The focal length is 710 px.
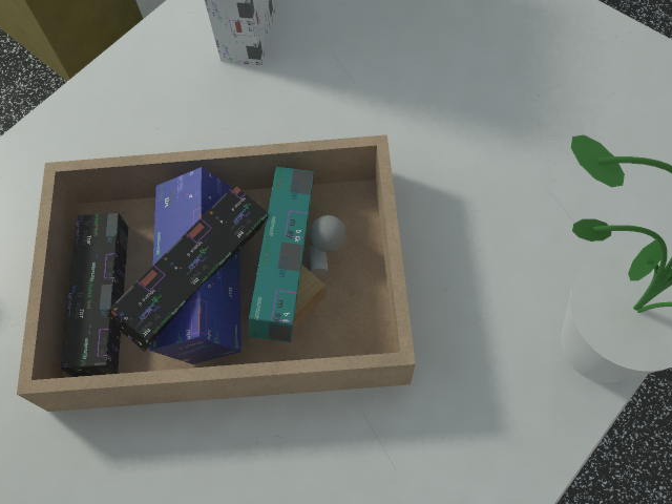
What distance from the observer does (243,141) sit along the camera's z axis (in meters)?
0.873

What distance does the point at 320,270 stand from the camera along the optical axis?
77.8cm

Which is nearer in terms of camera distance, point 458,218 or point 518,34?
point 458,218

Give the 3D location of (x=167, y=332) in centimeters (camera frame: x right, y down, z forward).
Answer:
(-16.6, 7.9, 69.5)

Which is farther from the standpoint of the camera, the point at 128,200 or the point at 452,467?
the point at 128,200

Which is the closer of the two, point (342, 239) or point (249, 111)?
point (342, 239)

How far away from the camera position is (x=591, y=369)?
0.693 metres

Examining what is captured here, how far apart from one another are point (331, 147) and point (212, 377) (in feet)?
0.916

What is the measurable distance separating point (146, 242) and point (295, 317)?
20.5 cm

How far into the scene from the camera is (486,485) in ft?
2.273

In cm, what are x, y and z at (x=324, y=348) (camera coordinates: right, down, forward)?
(-1.2, 10.2, 75.4)

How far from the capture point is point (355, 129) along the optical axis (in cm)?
87.5

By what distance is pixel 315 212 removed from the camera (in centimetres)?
82.4

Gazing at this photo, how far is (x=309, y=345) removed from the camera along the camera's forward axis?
756 mm

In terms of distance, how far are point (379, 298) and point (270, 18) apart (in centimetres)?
41.8

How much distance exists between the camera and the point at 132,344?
2.501 feet

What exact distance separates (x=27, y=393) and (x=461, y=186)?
51.6 centimetres
